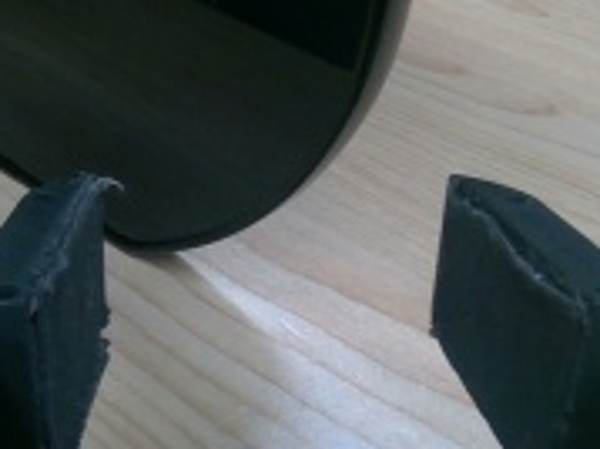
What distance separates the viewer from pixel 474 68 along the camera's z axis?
26.2 centimetres

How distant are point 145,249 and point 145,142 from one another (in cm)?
3.6

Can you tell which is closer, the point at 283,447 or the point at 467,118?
the point at 283,447

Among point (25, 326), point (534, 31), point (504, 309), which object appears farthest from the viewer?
point (534, 31)

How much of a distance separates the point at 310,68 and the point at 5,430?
0.08 m

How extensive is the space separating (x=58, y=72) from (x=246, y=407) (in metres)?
0.09

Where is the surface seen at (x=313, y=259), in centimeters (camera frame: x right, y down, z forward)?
(0.3, 0.9, 19.4)

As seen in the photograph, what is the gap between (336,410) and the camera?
0.17m

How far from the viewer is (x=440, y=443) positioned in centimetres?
16.4

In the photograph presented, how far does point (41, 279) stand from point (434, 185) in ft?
0.53

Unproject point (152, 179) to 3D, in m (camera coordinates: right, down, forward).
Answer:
(-0.034, -0.010, 0.163)

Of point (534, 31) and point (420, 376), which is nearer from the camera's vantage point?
point (420, 376)

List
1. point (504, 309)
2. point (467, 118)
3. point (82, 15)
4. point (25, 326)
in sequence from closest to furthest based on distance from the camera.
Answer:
point (25, 326)
point (504, 309)
point (82, 15)
point (467, 118)

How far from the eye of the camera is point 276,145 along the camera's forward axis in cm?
13.7

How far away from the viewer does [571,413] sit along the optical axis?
0.254ft

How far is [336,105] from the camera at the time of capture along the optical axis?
12.5 centimetres

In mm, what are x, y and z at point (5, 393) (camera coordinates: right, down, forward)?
(-29, 17, 69)

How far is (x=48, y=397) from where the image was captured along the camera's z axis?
0.232 feet

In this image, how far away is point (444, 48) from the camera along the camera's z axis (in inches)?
10.56

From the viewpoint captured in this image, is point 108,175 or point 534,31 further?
point 534,31

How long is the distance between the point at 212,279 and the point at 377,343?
0.142ft

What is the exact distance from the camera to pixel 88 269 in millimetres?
87
